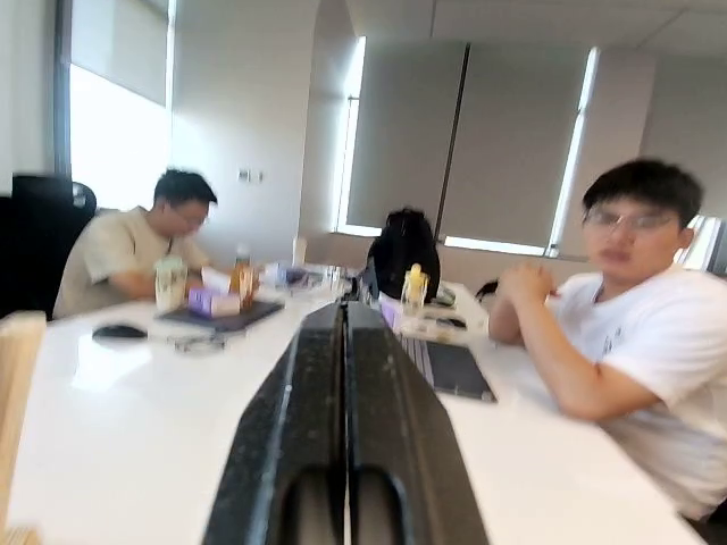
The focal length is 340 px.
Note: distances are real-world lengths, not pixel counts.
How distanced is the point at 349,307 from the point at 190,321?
0.899m

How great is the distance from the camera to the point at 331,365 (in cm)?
6.8

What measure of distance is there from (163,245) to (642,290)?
53.67 inches

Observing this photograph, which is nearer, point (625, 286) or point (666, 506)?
point (666, 506)

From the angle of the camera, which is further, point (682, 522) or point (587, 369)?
point (587, 369)

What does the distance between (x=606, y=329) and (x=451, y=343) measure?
352 millimetres

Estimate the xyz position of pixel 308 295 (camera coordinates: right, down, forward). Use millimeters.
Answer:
(-183, 14, 1306)

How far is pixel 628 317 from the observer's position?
0.699 meters

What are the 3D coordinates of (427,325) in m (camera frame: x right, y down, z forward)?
(0.225, 0.105, 1.088)

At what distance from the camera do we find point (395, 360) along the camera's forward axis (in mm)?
68

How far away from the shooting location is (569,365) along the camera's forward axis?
0.636 meters

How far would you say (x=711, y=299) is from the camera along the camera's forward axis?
601 mm

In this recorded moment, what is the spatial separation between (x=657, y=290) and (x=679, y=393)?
8.05 inches

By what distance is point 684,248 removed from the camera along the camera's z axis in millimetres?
703

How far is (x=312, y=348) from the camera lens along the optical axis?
0.233ft

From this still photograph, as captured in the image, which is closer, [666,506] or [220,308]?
[666,506]

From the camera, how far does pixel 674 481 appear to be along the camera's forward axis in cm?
64.1

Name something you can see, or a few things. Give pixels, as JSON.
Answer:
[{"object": "laptop", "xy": [454, 369]}, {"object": "long white tabletop", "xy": [102, 442]}]
